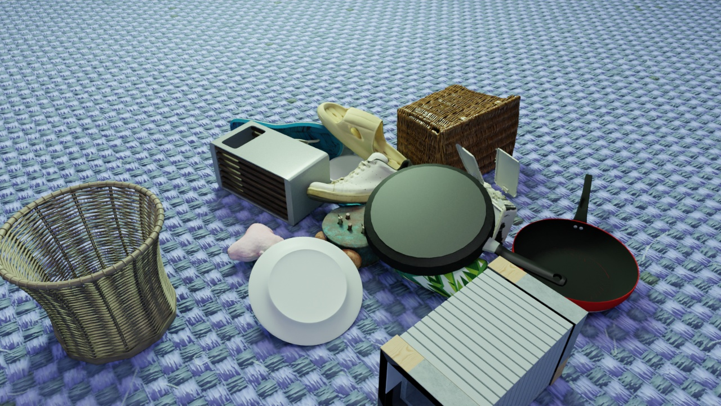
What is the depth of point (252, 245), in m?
0.933
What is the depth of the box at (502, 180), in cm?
97.1
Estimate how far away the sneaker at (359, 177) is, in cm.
103.6
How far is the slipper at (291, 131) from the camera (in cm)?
118.0
